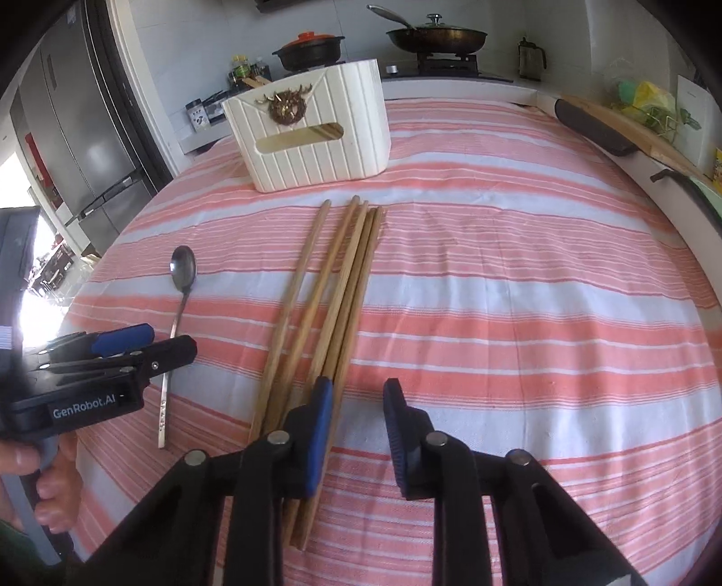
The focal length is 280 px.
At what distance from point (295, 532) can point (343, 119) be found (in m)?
0.305

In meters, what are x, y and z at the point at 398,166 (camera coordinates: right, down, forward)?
(0.046, -0.157, 0.269)

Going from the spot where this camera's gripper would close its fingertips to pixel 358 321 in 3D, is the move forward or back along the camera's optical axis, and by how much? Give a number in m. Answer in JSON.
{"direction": "forward", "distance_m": 0.030}

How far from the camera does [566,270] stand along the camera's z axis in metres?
0.150

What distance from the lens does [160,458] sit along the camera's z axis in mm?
121

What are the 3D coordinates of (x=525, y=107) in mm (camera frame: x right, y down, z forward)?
(405, -487, 431)

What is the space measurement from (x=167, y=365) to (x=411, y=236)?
0.604 feet

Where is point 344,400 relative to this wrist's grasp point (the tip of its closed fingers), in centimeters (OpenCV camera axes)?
(-0.7, 0.7, 0.2)

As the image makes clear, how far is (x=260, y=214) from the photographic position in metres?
0.258

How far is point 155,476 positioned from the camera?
114 millimetres

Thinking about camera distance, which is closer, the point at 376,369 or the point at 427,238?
the point at 376,369

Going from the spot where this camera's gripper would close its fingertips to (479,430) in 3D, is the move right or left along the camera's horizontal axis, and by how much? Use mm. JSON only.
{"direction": "right", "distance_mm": 55}

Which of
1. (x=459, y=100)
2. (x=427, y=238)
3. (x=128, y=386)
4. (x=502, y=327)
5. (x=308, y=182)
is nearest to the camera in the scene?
(x=128, y=386)

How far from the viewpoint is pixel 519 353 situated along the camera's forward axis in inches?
5.00

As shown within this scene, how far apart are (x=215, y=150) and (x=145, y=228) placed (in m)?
0.338

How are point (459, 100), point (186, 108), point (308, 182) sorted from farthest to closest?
point (186, 108), point (459, 100), point (308, 182)

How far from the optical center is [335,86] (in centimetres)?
18.7

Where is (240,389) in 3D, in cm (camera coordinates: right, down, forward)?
(-6.6, 4.4, 14.4)

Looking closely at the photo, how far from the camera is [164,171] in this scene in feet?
2.162

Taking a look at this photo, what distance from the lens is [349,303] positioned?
0.542 ft

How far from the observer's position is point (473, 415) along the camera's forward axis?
0.376 ft

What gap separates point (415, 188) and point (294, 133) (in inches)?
5.24

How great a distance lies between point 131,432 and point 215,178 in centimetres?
40.3

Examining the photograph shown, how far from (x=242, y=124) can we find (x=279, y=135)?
0.046 metres

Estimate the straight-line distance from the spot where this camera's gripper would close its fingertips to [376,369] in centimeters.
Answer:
1.5

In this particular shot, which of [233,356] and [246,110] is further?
[246,110]
